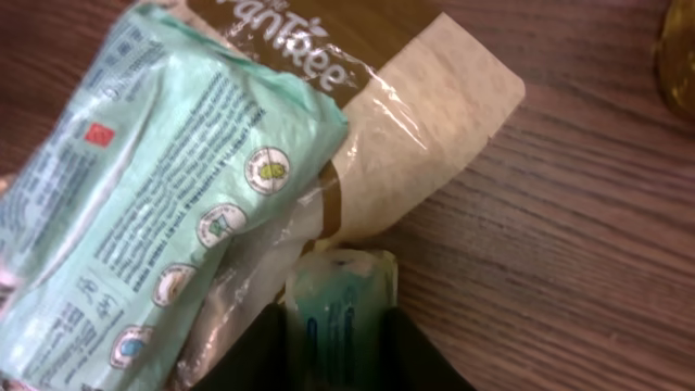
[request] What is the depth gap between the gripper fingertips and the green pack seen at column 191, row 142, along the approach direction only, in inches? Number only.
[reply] 0.8
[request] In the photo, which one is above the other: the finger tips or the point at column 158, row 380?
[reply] the finger tips
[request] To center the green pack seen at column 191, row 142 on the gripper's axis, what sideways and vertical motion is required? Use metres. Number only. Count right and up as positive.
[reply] [-0.041, 0.044]
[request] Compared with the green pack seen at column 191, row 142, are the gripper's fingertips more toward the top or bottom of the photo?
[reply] bottom
